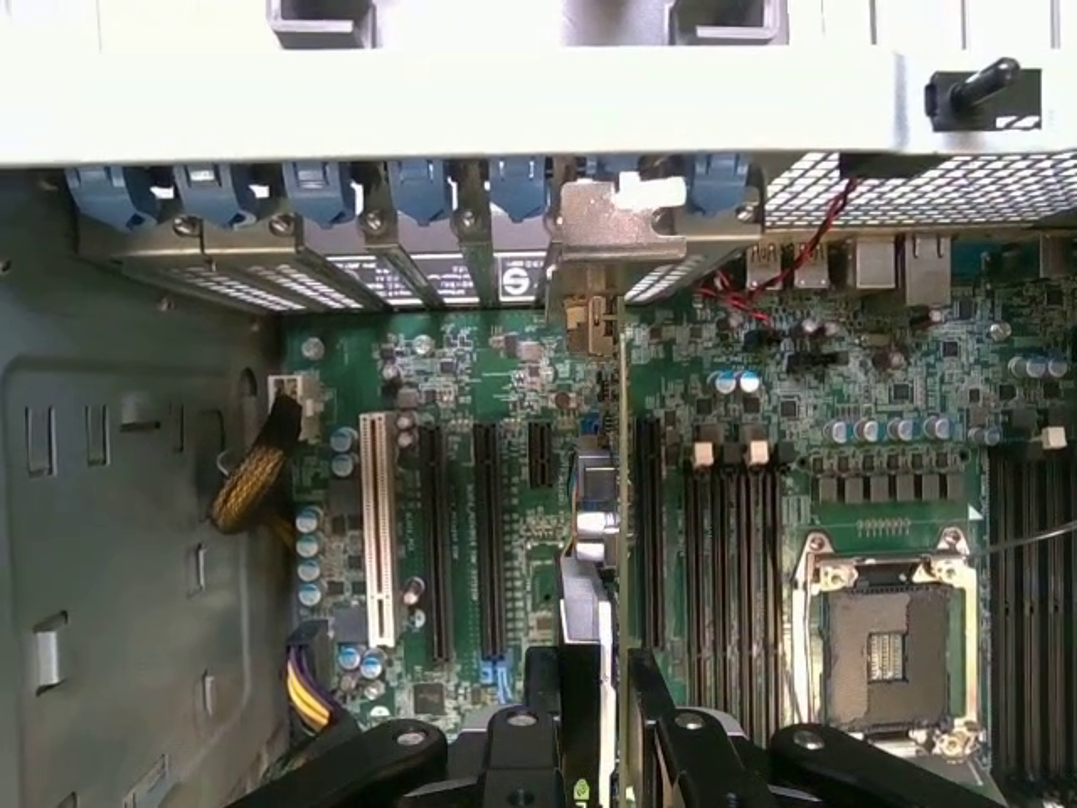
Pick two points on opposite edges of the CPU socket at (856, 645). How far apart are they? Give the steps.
Real size ≈ 7.6 cm
Edges: (791, 647), (976, 642)
Apparent size = √((976 − 791)² + (647 − 642)²) = 185 px
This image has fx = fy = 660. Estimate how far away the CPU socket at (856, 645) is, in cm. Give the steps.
Distance from the camera = focal length × real size ÷ apparent size = 660 × 7.6 ÷ 185 = 27.1 cm
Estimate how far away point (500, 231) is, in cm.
14.8
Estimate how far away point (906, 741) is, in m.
0.261
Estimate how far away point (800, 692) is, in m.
0.260
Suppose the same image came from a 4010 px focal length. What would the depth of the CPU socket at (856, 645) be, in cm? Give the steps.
Distance from the camera = focal length × real size ÷ apparent size = 4010 × 7.6 ÷ 185 = 164.7 cm
